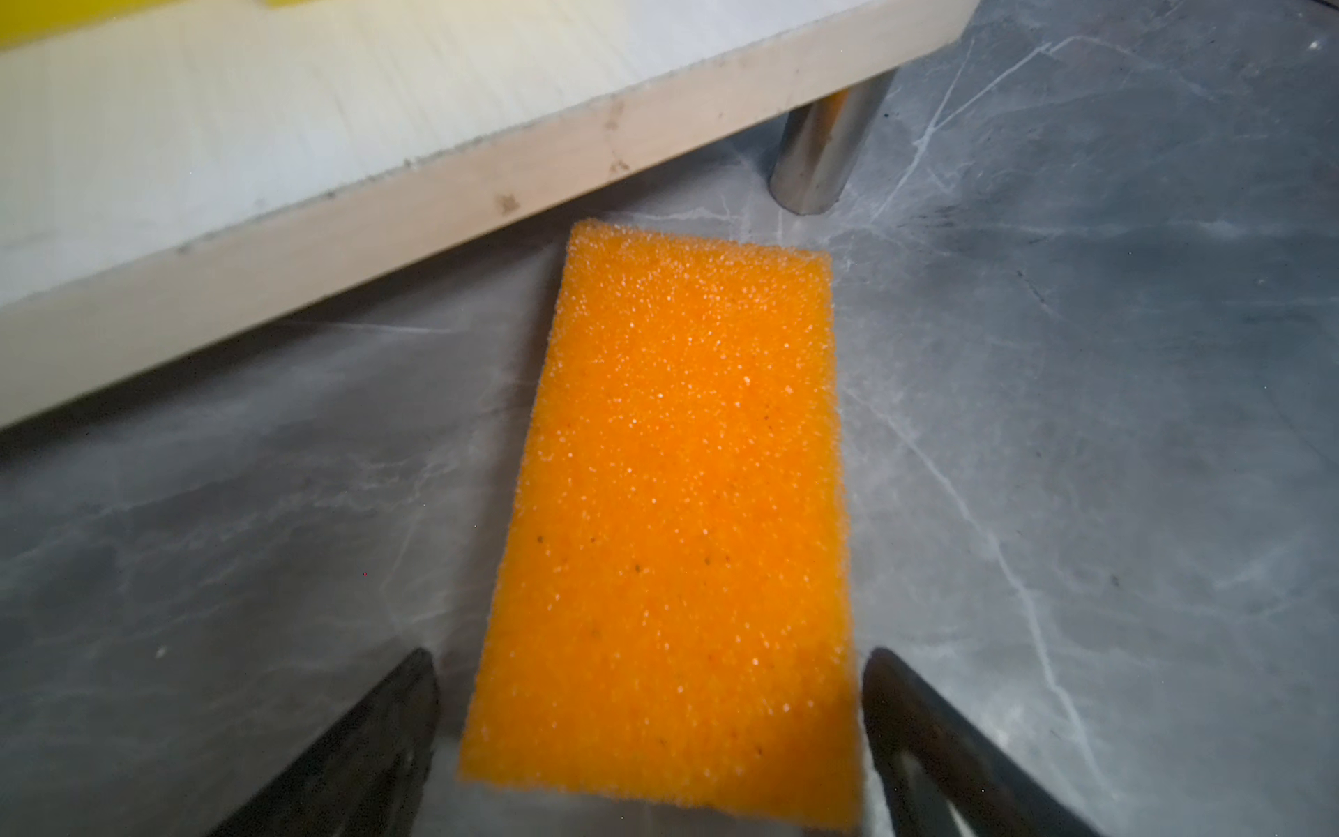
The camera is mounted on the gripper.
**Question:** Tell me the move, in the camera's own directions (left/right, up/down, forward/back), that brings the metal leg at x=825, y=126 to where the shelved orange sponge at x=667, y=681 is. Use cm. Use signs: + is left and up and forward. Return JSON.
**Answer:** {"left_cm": 4.6, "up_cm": -12.0, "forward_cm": -4.9}

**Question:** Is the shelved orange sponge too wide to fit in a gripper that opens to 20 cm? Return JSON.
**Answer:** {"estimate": false}

